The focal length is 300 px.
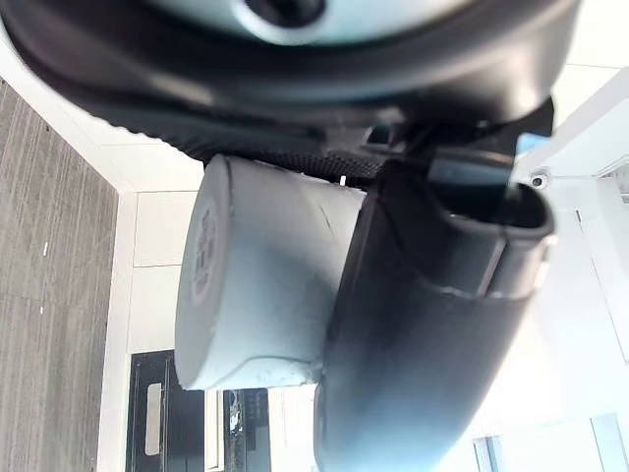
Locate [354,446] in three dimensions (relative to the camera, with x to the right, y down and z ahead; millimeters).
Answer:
(6, 48, 73)

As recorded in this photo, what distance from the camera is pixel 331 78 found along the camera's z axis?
0.049m

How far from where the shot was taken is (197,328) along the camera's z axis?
82 mm

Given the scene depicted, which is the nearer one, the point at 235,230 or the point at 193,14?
the point at 193,14

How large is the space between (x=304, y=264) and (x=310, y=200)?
0.065ft

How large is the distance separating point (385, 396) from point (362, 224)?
0.126 feet

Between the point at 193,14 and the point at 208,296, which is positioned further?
the point at 208,296

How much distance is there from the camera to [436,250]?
0.176 feet

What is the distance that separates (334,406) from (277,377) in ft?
0.054

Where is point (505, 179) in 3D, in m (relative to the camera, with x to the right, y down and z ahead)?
(0.033, -0.013, 0.057)

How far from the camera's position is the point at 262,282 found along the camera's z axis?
7.7cm

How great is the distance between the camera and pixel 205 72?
53 millimetres

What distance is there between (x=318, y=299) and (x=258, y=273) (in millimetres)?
17

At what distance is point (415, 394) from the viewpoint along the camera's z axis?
2.59 inches

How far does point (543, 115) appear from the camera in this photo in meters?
0.059

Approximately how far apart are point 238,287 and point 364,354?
0.113 feet

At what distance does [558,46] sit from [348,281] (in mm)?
57

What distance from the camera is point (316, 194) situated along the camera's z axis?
0.091m

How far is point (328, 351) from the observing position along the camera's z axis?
75 mm

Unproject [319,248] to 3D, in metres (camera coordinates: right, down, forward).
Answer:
(-0.002, 0.000, 0.083)

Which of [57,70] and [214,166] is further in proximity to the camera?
[214,166]
